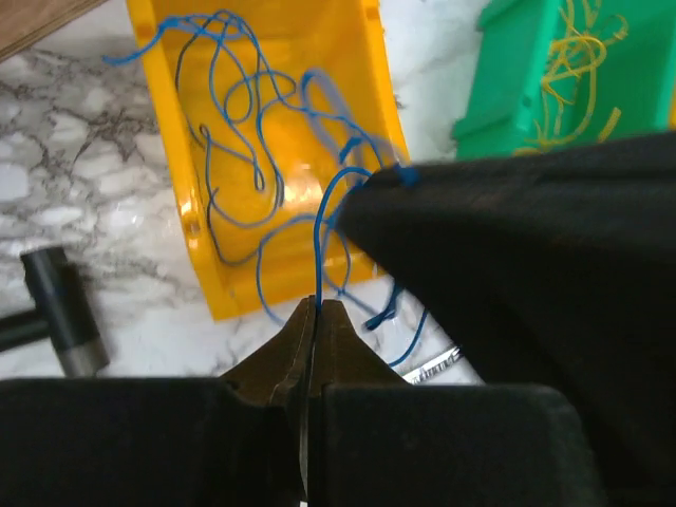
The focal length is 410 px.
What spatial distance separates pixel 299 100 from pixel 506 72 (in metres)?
0.140

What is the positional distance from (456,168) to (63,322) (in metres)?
0.229

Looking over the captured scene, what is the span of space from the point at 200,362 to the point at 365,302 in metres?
0.120

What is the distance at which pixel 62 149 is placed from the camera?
239 millimetres

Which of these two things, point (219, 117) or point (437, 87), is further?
point (437, 87)

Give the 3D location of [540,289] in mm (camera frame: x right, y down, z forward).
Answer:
(35, 5, 72)

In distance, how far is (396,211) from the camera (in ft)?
0.282

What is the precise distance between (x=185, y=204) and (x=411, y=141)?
0.599 feet

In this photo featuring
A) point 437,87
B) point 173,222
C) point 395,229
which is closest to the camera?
point 395,229

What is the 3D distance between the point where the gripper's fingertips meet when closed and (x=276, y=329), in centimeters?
14.1

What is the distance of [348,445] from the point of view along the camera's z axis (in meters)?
0.030

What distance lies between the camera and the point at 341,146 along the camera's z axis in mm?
273

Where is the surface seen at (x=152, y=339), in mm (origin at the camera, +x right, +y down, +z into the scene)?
(-118, 51, 258)

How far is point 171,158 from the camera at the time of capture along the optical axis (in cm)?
18.5

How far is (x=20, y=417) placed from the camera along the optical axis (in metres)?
0.031

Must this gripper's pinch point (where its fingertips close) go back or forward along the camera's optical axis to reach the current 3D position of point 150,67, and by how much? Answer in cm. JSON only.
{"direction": "forward", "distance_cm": 3.2}

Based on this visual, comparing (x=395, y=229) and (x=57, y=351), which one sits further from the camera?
(x=57, y=351)

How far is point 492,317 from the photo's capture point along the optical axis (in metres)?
0.086

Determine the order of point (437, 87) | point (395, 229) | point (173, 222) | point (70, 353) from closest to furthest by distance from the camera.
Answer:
point (395, 229) → point (70, 353) → point (173, 222) → point (437, 87)

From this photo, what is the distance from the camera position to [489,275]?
7.8cm

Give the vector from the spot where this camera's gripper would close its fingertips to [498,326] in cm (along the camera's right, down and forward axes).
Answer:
(3.9, -0.4, -6.3)

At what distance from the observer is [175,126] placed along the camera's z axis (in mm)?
185

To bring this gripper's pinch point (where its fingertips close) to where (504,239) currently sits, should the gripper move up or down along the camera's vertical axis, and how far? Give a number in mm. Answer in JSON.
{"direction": "up", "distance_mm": 22}

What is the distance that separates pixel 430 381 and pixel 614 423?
0.858 ft

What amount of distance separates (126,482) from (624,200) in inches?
2.64

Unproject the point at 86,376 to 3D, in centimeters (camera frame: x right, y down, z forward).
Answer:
(-14.3, 6.6, 22.9)

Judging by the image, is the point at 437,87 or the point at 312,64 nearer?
the point at 312,64
